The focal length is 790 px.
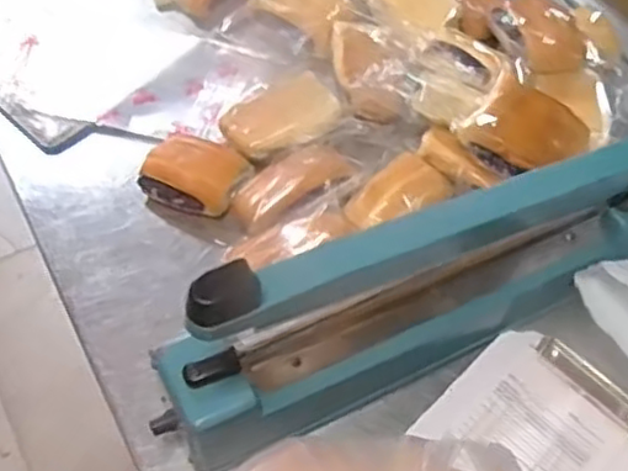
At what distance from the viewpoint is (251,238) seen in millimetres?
651

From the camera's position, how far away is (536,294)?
2.067 feet

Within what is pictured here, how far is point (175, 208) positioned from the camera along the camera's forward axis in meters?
0.698

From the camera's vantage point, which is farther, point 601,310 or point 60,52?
point 60,52

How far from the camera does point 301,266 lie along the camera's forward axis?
1.562 ft

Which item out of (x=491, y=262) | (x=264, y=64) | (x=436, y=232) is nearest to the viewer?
(x=436, y=232)

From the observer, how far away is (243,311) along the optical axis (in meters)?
0.443

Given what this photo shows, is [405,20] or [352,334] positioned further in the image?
[405,20]

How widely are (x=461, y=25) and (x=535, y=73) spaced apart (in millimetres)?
108

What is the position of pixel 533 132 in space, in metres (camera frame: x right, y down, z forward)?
(0.190, -0.088, 0.675)

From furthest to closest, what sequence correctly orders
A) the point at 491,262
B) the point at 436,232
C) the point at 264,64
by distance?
the point at 264,64 → the point at 491,262 → the point at 436,232

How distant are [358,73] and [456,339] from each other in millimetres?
276

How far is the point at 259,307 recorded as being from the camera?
1.482ft

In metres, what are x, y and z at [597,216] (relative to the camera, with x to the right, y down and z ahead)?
(0.225, -0.015, 0.616)

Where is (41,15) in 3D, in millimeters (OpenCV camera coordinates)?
(-277, -223, 819)

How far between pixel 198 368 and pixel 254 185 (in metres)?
0.211

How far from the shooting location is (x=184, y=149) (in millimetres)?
706

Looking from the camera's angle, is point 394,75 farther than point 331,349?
Yes

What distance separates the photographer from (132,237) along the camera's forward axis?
688 mm

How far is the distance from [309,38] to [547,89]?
233 mm

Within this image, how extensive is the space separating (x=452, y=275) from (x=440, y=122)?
185 mm

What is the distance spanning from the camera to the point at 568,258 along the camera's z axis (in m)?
0.620

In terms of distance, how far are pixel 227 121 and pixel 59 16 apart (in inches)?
9.74
